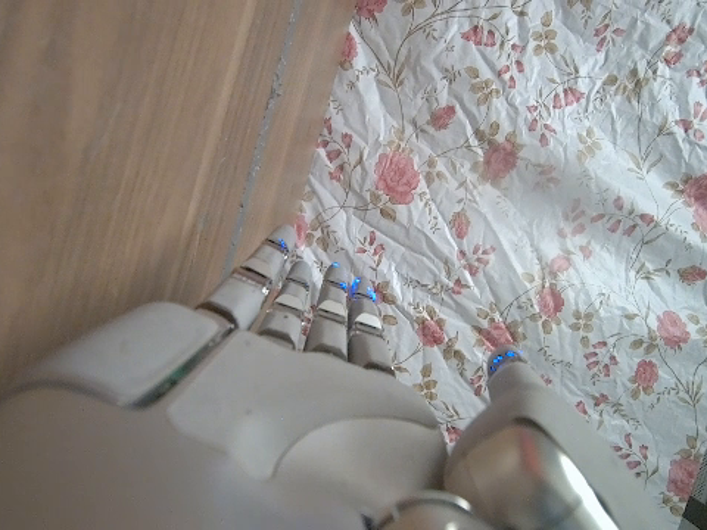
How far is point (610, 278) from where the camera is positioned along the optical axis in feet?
1.837

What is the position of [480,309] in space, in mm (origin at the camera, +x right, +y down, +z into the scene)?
(217, 71, 552)

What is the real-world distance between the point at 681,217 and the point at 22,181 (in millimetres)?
804

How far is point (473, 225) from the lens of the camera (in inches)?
21.72

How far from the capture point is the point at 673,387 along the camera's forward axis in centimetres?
56.6

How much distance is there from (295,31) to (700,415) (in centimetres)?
85.0

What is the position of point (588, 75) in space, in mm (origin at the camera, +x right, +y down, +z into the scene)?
(386, -286, 542)

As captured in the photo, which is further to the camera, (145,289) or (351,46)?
(351,46)

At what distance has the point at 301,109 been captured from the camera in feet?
1.268

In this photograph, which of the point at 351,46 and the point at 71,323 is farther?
the point at 351,46

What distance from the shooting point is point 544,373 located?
0.560 metres

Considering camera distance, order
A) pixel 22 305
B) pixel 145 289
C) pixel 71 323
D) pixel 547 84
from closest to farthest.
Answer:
pixel 22 305, pixel 71 323, pixel 145 289, pixel 547 84

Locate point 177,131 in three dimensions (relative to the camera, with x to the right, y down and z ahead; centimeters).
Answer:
(-8.7, -6.1, 16.7)

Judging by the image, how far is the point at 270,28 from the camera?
0.242 meters

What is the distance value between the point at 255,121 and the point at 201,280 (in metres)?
0.120

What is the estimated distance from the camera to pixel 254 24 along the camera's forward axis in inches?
8.48

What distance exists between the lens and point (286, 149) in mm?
369

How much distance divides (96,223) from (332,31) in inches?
15.92

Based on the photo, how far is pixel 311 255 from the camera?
1.791ft

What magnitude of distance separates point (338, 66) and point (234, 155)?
36.6cm

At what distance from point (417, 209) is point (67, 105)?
486 millimetres

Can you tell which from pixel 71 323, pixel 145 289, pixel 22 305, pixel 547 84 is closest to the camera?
pixel 22 305
